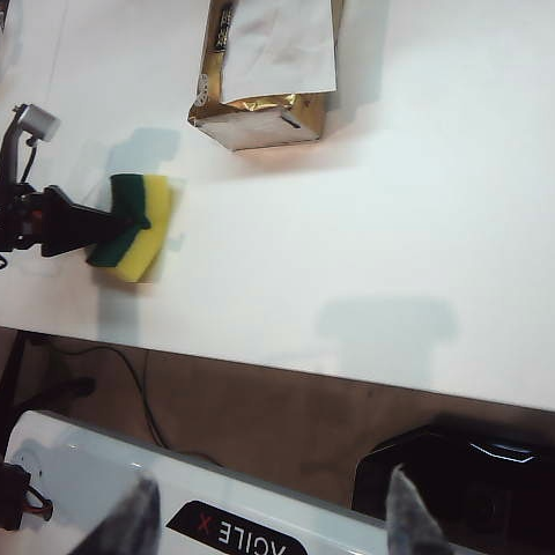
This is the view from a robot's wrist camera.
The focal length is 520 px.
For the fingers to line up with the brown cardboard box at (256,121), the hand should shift 50 mm to the left.
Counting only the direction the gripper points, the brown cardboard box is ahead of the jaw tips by 331 mm.
